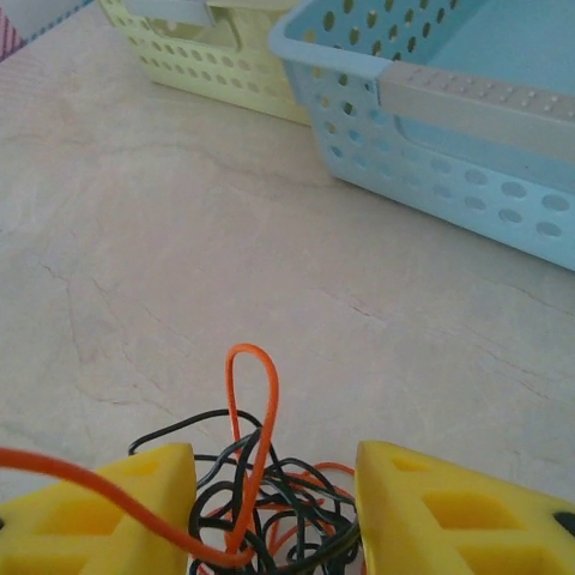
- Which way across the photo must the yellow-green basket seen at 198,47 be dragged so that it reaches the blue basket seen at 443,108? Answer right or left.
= right
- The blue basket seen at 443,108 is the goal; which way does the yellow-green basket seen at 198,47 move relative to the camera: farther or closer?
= closer
